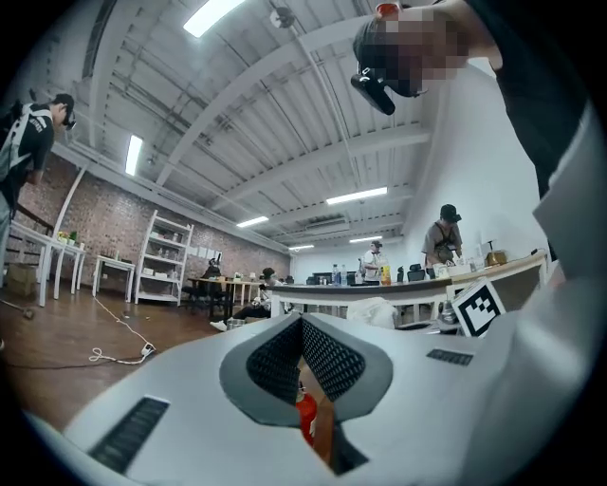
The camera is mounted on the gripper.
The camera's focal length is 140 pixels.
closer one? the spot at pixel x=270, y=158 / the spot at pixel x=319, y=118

the spot at pixel x=319, y=118

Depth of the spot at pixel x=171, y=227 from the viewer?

2.62 m

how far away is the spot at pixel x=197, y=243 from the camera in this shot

3.52 m

